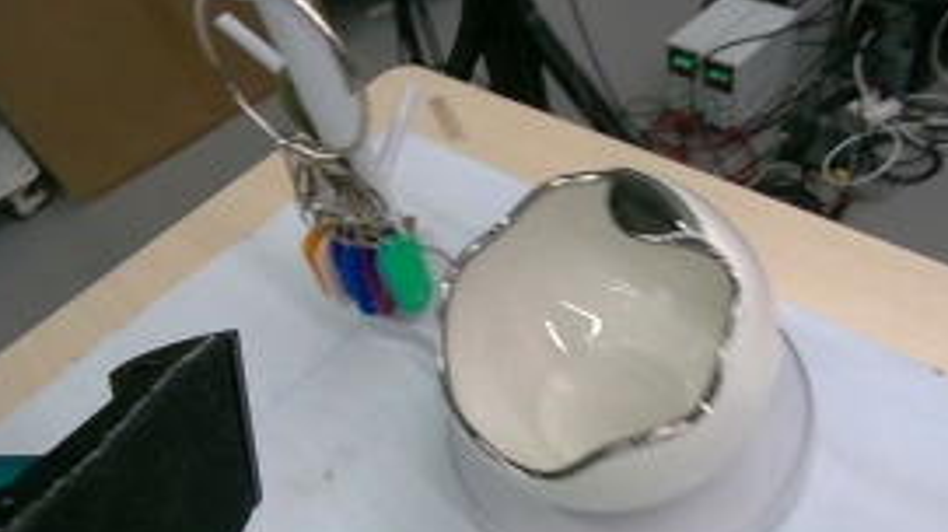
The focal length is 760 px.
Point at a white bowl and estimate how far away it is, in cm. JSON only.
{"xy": [606, 306], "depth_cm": 34.3}
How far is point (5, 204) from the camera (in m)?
1.774
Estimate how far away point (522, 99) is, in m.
1.467
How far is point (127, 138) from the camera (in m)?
1.706
